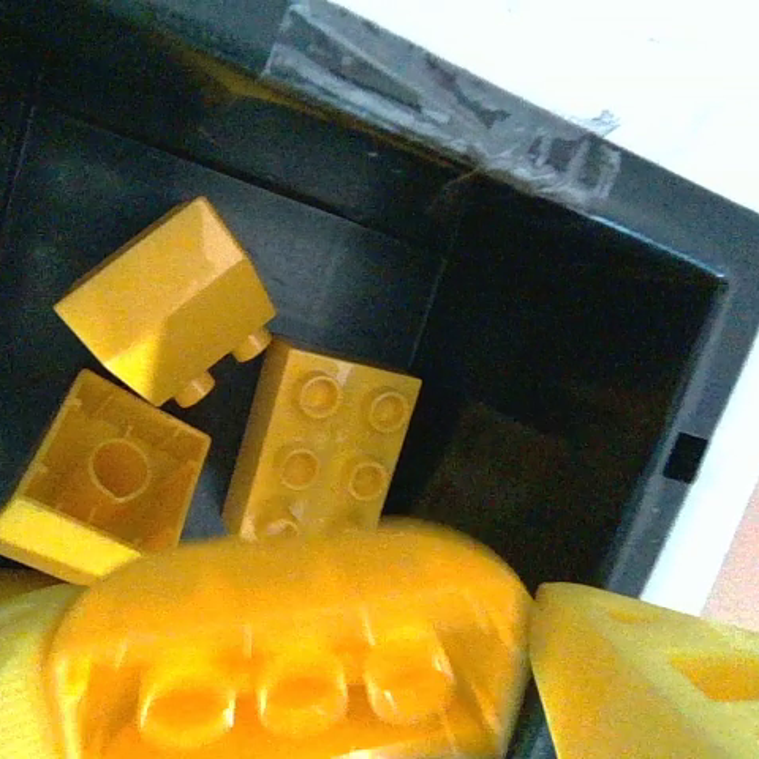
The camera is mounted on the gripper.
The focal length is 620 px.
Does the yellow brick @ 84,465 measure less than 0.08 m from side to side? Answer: Yes.
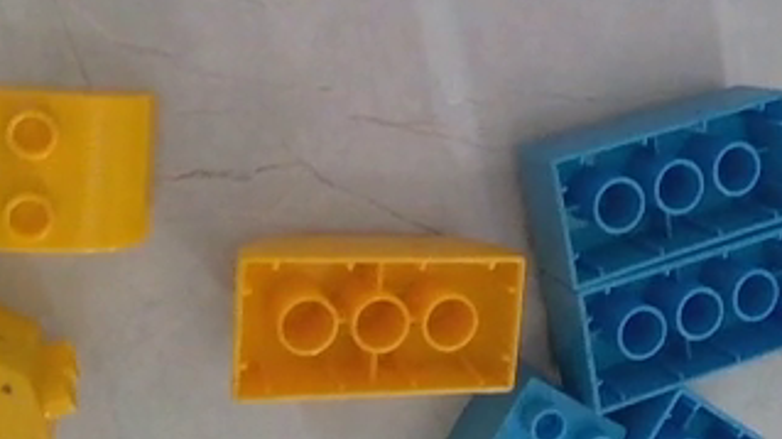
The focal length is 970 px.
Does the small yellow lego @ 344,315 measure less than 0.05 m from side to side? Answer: Yes.
